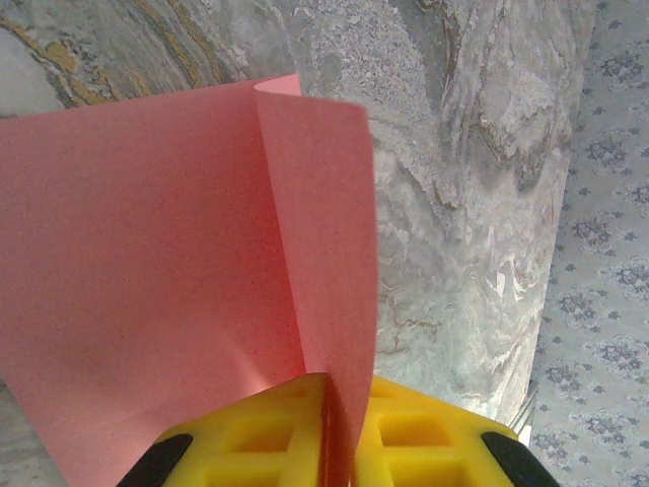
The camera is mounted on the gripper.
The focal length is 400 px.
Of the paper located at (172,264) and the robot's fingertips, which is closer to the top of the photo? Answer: The paper located at (172,264).
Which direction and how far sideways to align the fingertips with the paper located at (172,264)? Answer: Left 1.6 in.
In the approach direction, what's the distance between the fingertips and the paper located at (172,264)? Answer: Approx. 0.7 in.
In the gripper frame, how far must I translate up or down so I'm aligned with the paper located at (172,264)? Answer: Up 0.9 in.
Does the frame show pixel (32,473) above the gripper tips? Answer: No.
